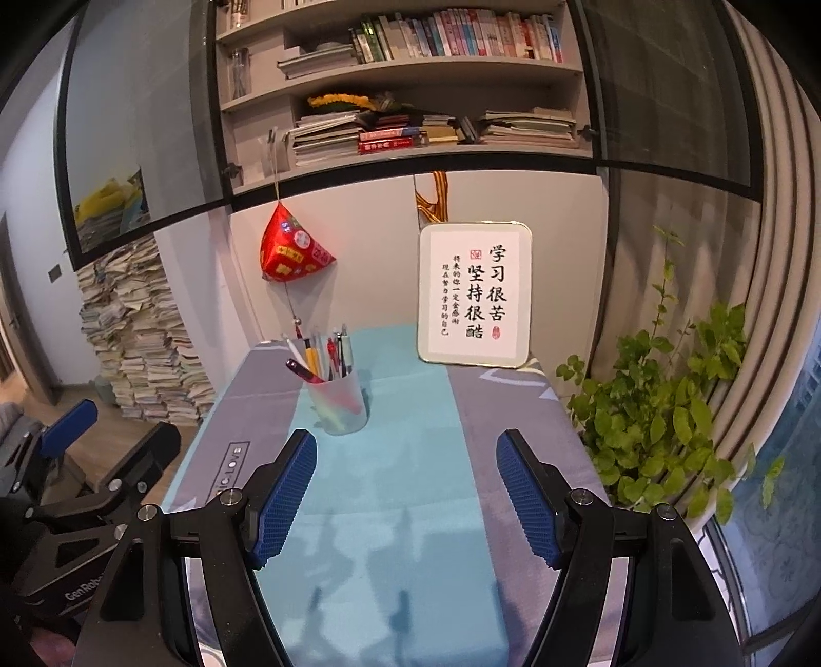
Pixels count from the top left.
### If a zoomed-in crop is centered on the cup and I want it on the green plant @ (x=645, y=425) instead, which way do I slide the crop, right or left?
Right

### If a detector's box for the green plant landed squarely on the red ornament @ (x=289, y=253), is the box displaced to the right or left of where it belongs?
Left

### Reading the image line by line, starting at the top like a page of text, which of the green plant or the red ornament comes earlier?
The red ornament

